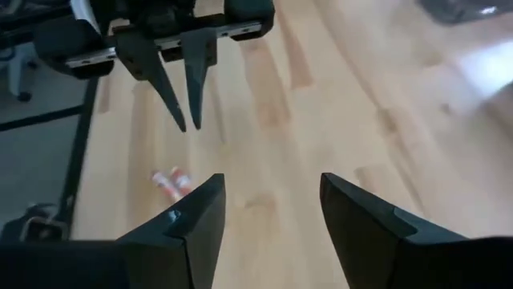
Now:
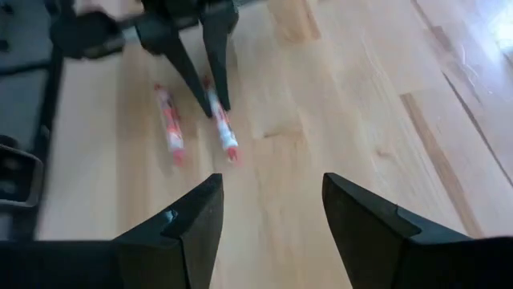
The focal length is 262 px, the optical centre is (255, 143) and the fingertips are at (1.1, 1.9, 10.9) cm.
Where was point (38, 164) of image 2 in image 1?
[64, 232]
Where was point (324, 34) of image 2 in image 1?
[295, 118]
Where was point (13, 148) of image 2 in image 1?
[46, 219]
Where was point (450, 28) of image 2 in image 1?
[394, 111]
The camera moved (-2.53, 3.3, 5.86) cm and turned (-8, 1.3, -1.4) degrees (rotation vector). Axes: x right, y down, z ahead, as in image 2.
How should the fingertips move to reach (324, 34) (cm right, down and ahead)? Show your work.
Same point in image 1: (295, 118)
Lens distortion: small
Corrected for the turn = (295, 118) rotated by (8, -1.3, 1.4) degrees = (291, 81)
Parallax in y = 81 - 34 = 47 px
Pixels from centre = 81 - 143 = -62 px
Depth = (focal length * move down - pixels from centre * move ahead) / parallax = (262 * 3.3 - (-62) * 5.86) / 47 = (864.6 - (-363.32)) / 47 = 1227.92 / 47 = 26.1 cm
Right of the camera = (x - centre x) * depth / focal length = (324 - 255) * 26.1 / 262 = 6.9 cm
Down from the camera = (y - centre y) * depth / focal length = (34 - 143) * 26.1 / 262 = -10.9 cm
From the fingertips = (right, down, depth) - fingertips = (6.9, -10.9, 26.1) - (1.1, 1.9, 10.9) = (5.8, -12.8, 15.2) cm
Is that point where the fingertips would close? no
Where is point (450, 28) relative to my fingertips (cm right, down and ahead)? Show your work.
Same point in image 1: (394, 111)
Lens distortion: small
Corrected for the turn = (394, 111) rotated by (8, -1.3, 1.4) degrees = (391, 77)
Parallax in x = 391 - 450 = -59 px
Pixels from centre = 391 - 255 = 136 px
Depth = (focal length * move right - pixels from centre * move ahead) / parallax = (262 * (-2.53) - 136 * 5.86) / (-59) = (-662.86 - 796.96) / (-59) = -1459.82 / (-59) = 24.7 cm
Right of the camera ~ 18.7 cm
Down from the camera ~ -11.0 cm
From the fingertips = (right, down, depth) - fingertips = (18.7, -11.0, 24.7) - (1.1, 1.9, 10.9) = (17.6, -12.9, 13.8) cm
Is that point where the fingertips would close? no
